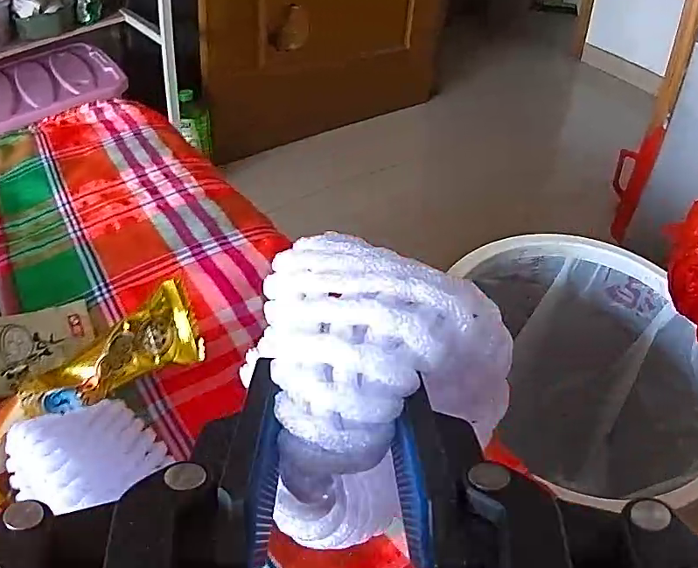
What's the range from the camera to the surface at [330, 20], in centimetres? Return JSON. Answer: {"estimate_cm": 125.1}
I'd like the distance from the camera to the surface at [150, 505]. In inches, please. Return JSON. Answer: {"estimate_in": 2.8}
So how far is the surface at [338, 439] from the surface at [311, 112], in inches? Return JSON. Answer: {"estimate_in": 54.5}
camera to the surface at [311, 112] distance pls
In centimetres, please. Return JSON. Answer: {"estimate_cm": 139.5}
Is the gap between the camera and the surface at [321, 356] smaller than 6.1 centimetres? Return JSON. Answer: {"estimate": false}
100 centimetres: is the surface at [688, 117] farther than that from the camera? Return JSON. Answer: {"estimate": false}
